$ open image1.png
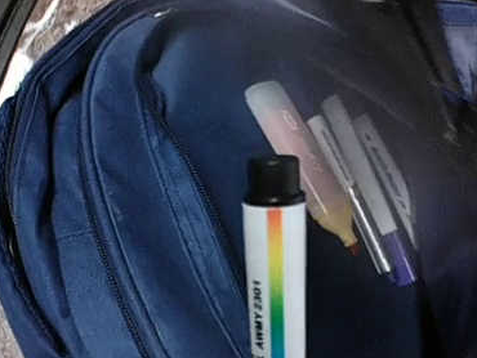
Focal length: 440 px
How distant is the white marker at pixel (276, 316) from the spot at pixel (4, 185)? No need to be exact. 7 inches
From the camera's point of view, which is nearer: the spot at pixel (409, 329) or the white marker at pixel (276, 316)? the white marker at pixel (276, 316)
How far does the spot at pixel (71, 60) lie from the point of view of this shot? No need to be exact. 9 inches
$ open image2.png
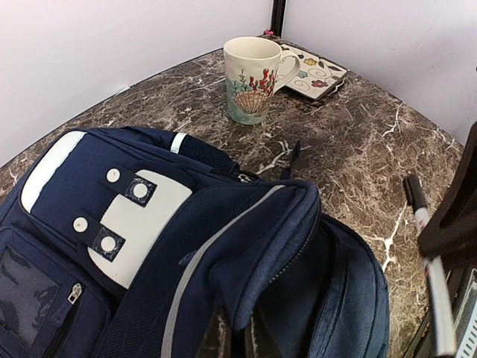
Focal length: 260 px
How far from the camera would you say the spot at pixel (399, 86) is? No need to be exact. 23 inches
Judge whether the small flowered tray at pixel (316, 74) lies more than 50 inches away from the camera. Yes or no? no
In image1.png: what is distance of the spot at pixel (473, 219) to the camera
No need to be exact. 5 inches
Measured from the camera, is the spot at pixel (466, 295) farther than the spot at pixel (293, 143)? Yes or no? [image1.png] no
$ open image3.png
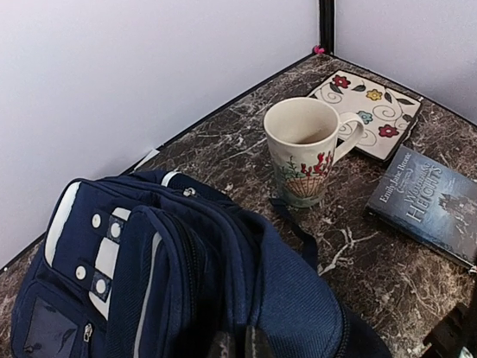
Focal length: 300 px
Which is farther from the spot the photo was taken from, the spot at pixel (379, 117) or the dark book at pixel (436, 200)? the spot at pixel (379, 117)
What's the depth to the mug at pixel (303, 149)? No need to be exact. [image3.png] 13 inches
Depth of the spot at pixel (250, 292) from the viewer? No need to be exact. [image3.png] 4 inches
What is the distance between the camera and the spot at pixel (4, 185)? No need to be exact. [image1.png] 8 inches
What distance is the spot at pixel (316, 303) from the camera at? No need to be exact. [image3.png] 4 inches
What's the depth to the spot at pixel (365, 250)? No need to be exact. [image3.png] 15 inches
